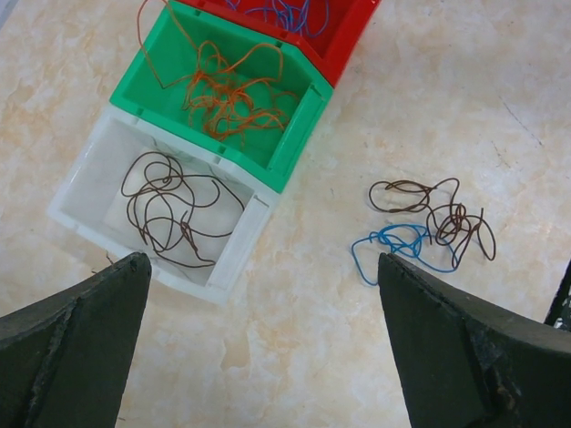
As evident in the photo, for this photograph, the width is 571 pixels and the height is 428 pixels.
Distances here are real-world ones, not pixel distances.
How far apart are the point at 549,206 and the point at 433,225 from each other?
0.111m

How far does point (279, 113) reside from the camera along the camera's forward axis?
1.395ft

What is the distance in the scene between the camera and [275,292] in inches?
15.66

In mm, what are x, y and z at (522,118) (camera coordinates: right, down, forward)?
(240, -97, 411)

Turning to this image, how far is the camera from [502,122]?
1.352ft

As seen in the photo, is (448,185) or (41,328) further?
(448,185)

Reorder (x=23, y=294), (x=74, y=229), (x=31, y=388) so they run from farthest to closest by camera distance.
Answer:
1. (x=23, y=294)
2. (x=74, y=229)
3. (x=31, y=388)

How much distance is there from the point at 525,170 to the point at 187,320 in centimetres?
37.2

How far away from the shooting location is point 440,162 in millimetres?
409

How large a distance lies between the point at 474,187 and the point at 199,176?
0.274 meters

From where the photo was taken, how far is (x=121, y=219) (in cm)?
42.0

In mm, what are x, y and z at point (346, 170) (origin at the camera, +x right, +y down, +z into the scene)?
(63, -45, 415)

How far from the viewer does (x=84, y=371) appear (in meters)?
0.093

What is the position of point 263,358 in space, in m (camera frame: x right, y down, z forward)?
(-0.022, 0.143, 0.388)

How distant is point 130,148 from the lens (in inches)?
16.13

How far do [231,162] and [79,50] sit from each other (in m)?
0.285

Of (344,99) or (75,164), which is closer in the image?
(75,164)

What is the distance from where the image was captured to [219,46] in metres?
0.393

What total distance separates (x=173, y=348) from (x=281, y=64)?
30.0 cm

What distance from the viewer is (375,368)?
0.379 metres

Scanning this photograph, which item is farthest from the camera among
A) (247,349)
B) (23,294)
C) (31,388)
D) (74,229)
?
(23,294)

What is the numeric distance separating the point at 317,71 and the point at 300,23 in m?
0.095

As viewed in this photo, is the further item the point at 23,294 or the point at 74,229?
the point at 23,294
